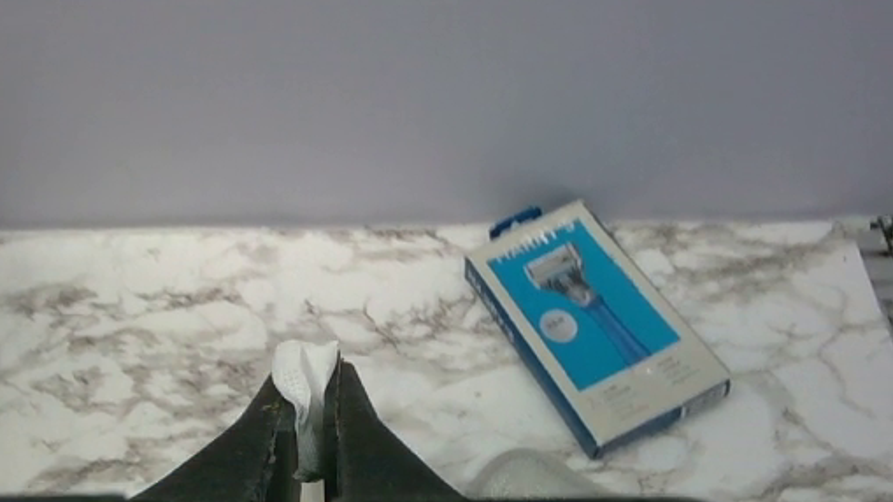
Q1. What would you say the width of the blue razor box at (611, 351) is (millimetres)?
A1. Looks like 118 mm.

Q2. Check the length of the blue razor box at (611, 351). Use millimetres.
A2. 210 mm, roughly.

